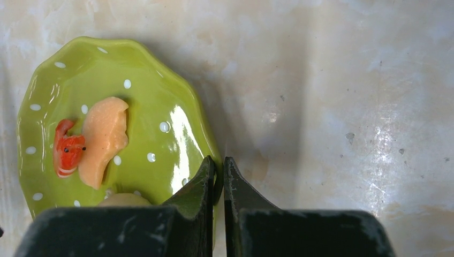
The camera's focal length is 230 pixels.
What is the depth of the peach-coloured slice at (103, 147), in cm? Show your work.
True span: about 7.3 cm
Edge pixels: (99, 188), (109, 97)
Apparent span = sqrt((109 - 99)^2 + (188 - 97)^2) = 92 px
Depth = focal length * true span / apparent span = 230 * 7.3 / 92 = 18.2 cm
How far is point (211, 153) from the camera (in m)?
0.144
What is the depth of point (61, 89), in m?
0.193
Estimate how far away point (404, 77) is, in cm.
11.8
